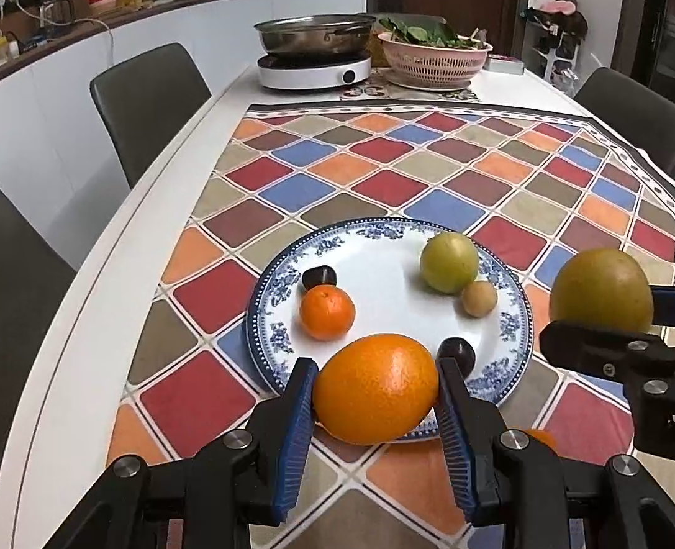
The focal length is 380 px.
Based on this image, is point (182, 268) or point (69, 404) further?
point (182, 268)

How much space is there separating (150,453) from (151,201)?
338 millimetres

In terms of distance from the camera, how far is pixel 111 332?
0.298 meters

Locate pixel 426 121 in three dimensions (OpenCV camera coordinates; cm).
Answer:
(14.7, -25.9, 59.5)

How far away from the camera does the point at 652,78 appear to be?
3.958 feet

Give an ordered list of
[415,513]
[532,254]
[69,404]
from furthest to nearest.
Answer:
[532,254] > [69,404] > [415,513]

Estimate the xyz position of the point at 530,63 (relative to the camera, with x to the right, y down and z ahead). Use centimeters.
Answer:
(112.9, -128.2, 183.0)

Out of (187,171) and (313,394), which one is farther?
(187,171)

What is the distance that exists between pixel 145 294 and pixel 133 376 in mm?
92

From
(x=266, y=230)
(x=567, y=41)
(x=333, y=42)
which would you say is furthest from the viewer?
(x=567, y=41)

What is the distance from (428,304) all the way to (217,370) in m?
0.173

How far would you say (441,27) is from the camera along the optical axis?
76.6 cm

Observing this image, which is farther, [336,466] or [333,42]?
[333,42]

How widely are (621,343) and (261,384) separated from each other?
0.737 ft

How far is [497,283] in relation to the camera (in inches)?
11.92

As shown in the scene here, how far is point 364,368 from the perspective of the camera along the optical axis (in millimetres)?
101

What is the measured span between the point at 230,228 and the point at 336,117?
0.332 meters

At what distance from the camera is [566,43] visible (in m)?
1.548

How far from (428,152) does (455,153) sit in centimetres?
3.9

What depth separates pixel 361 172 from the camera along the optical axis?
46.8 centimetres

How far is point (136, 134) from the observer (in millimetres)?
708

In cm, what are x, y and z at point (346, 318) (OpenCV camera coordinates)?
(0.6, 3.2, 27.0)

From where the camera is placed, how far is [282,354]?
0.265 meters
